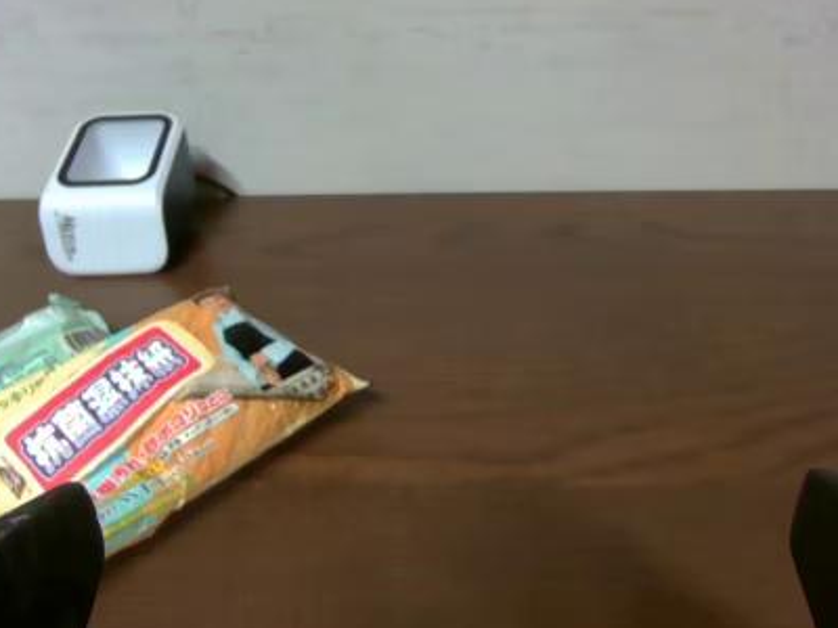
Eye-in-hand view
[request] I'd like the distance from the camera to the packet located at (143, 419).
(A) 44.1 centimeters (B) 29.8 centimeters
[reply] B
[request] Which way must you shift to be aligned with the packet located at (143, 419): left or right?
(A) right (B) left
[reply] B
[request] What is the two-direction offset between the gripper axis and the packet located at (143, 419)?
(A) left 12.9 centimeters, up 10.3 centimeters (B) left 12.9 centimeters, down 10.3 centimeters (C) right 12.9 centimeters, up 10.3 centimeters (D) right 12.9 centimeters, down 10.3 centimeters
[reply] B
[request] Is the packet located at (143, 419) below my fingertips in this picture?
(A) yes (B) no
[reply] B
